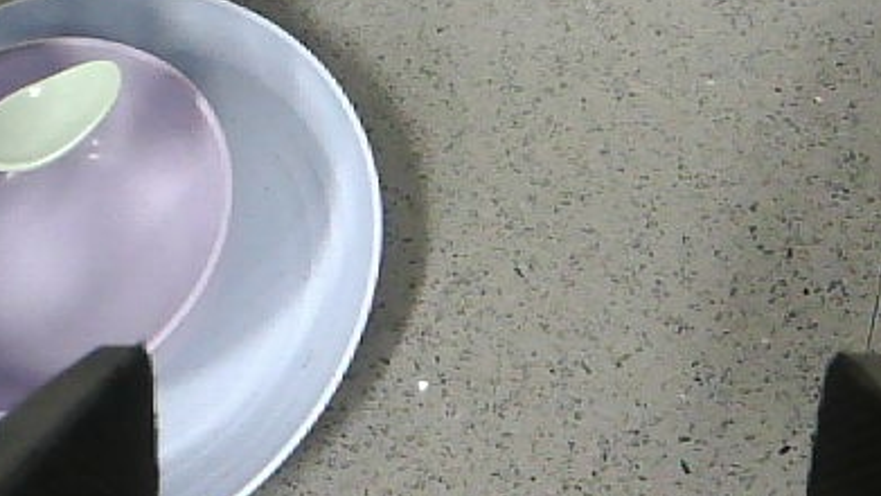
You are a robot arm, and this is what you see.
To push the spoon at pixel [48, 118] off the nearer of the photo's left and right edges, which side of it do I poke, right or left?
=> right
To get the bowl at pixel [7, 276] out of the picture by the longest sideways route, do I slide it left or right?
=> right
